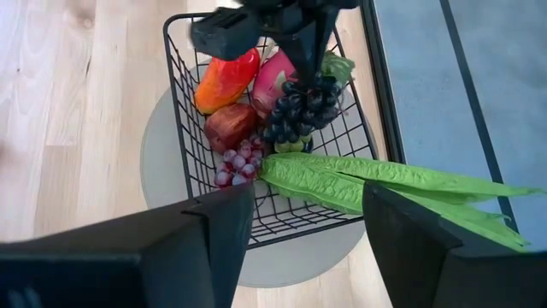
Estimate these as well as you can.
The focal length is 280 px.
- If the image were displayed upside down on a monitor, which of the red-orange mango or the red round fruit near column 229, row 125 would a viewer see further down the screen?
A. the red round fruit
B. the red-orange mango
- B
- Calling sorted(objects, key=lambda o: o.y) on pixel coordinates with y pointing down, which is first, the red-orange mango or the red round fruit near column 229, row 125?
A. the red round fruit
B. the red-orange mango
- B
